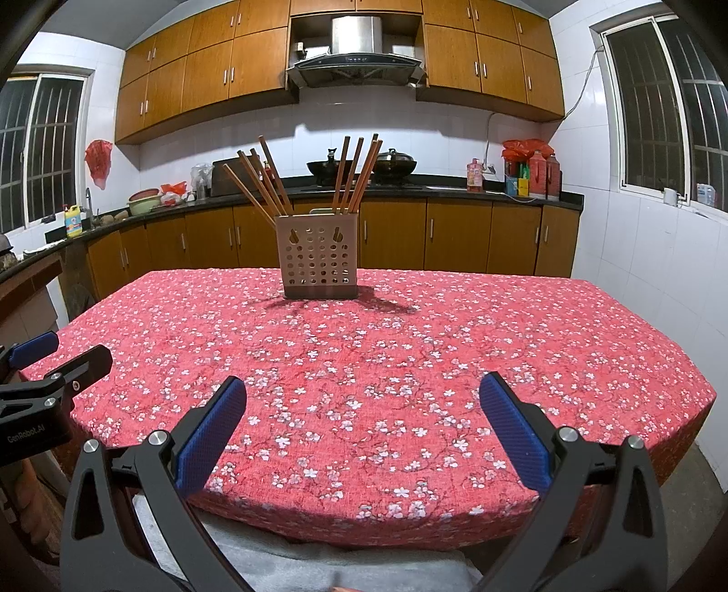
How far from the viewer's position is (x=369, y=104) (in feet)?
5.67

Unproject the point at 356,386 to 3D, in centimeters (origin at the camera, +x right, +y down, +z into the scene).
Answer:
(-0.8, 9.1, 27.1)

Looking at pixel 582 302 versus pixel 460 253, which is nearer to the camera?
pixel 582 302

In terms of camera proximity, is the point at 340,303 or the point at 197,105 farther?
the point at 197,105

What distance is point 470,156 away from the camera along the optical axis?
187.0 cm

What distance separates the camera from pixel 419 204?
1496 mm

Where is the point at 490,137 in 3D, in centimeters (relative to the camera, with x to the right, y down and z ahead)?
(99.9, -124.6, 180.0)

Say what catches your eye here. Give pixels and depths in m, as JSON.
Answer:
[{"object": "red flowered cloth", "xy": [432, 355], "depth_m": 0.319}, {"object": "beige perforated utensil holder", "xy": [318, 257], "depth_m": 0.441}]

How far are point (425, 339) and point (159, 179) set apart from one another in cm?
266.7

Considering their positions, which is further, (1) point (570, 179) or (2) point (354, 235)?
(1) point (570, 179)

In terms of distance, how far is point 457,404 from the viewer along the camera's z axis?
0.802 feet

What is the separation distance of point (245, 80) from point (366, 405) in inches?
79.15

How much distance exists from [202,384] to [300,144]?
202.3 cm

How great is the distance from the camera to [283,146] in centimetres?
184.1

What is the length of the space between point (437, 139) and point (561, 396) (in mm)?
2074

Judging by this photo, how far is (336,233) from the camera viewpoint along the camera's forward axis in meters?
0.42

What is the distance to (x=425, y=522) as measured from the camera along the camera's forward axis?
5.57 inches

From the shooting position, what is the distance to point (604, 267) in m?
1.28
